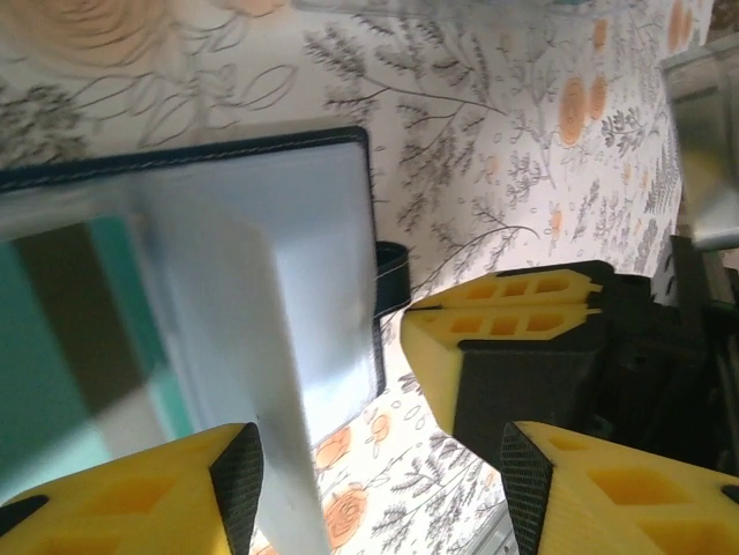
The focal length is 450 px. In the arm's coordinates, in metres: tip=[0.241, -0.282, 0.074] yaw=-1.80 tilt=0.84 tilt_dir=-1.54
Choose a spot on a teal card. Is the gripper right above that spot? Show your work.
Teal card: pixel (46, 382)
Going straight down, the gripper lands at: (231, 359)
Error right in the image ≈ -0.046 m
Error up in the image ≈ 0.014 m (measured parallel to the ground, though from here the point appears below the landing spot)
Image right, in the arm's axes = (cos(yaw), sin(yaw)) = (cos(-1.80), sin(-1.80)) = (-0.227, -0.974)
Image up, in the arm's axes = (-sin(yaw), cos(yaw)) = (0.974, -0.227)
Move = error right × image right + error up × image up = -0.046 × (-0.227, -0.974) + 0.014 × (0.974, -0.227) = (0.024, 0.042) m
Target = tip + move = (0.241, -0.282) + (0.024, 0.042) = (0.265, -0.240) m
Distance to move = √(0.024² + 0.042²) = 0.048 m
Lined up (within 0.02 m)? 0.048 ≥ 0.02, so no
